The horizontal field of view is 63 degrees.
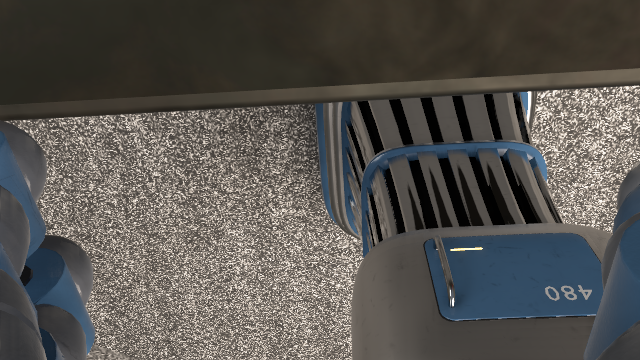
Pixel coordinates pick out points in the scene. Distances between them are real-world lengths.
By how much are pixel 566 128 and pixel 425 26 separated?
112.3 cm

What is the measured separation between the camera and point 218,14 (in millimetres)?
310

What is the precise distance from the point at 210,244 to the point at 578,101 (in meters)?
1.05

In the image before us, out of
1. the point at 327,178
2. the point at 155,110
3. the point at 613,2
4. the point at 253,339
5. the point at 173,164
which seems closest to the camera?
the point at 613,2

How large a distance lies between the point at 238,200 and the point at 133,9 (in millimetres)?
1135

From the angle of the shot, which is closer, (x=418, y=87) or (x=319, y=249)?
(x=418, y=87)

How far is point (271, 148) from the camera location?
1336mm

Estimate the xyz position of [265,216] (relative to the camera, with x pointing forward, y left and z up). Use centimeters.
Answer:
(145.6, 15.3, -10.2)

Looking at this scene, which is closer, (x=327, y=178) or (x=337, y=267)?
(x=327, y=178)

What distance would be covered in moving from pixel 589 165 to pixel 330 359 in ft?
3.38

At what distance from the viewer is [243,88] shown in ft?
1.10

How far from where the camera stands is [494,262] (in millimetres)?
567

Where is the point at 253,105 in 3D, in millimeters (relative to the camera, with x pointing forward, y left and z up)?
(344, 44, 49)

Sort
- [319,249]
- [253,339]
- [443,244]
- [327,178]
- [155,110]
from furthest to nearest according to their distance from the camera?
[253,339] > [319,249] > [327,178] > [443,244] > [155,110]

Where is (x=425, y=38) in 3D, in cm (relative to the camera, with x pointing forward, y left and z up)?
(31.6, -6.4, 8.6)

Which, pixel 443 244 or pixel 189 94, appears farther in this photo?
pixel 443 244

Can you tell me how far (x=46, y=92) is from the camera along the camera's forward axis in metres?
0.34

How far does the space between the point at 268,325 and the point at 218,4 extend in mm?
1511

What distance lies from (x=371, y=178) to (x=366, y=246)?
153mm

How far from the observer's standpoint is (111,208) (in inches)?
57.06

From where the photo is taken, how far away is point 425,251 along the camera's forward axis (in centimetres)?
59.5

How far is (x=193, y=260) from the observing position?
155.0 centimetres

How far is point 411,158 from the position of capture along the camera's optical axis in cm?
84.0
